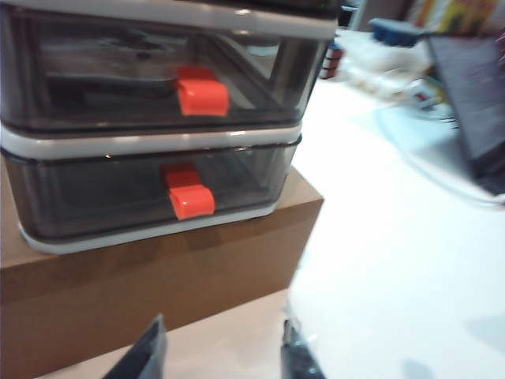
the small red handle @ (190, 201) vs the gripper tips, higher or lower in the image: higher
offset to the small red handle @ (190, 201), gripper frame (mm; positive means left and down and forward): 21, 0, 67
